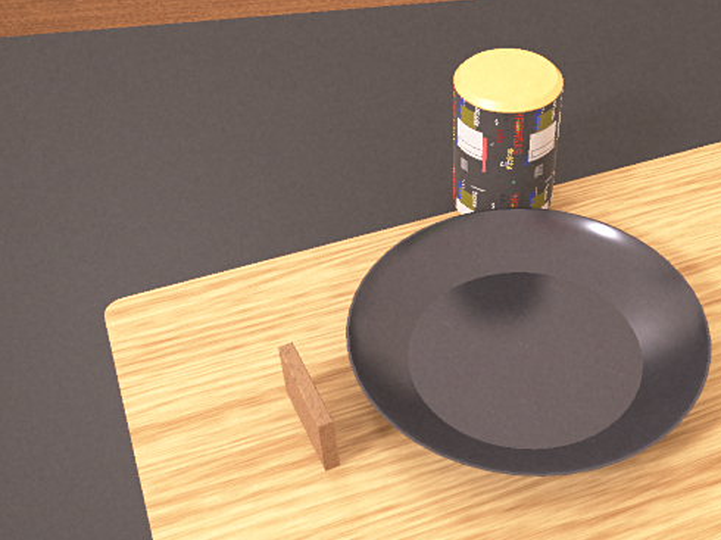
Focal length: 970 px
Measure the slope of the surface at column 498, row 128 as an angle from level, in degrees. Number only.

90

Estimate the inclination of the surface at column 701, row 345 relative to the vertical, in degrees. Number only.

44

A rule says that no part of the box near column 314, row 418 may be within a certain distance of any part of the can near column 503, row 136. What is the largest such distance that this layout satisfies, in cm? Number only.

18.9

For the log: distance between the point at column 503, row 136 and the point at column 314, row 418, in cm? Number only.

23.5

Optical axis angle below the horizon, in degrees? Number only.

44

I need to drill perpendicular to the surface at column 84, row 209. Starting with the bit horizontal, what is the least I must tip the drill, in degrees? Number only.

90

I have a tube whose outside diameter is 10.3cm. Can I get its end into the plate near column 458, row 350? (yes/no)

yes

